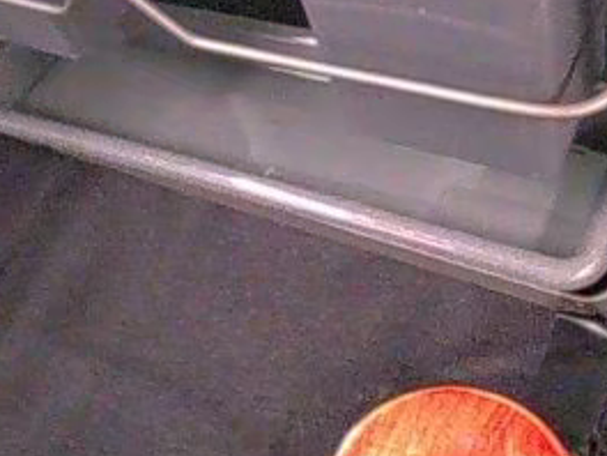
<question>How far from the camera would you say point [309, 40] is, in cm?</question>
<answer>Close to 30 centimeters.</answer>
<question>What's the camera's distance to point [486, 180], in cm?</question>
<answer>That's 26 centimeters.</answer>
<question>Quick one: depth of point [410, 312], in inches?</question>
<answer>Depth: 10 inches.</answer>
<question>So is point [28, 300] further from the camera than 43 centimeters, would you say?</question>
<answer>No</answer>
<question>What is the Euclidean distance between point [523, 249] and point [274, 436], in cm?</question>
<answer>Just about 8 centimeters.</answer>
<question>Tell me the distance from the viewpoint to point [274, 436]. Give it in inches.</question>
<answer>It's roughly 10 inches from the lens.</answer>
